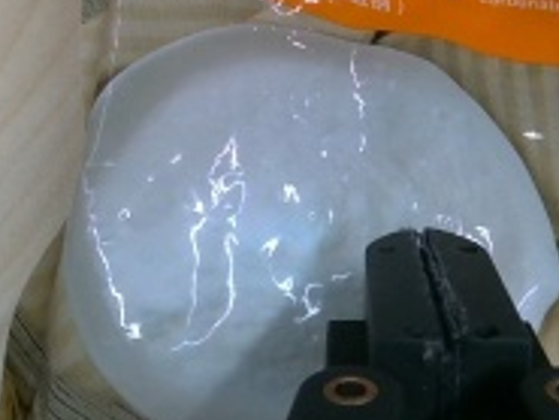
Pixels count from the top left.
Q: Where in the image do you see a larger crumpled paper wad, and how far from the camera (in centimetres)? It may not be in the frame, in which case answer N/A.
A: N/A
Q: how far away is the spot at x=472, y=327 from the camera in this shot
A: 7 cm.
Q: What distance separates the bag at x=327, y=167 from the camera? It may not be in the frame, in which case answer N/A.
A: 12 cm.
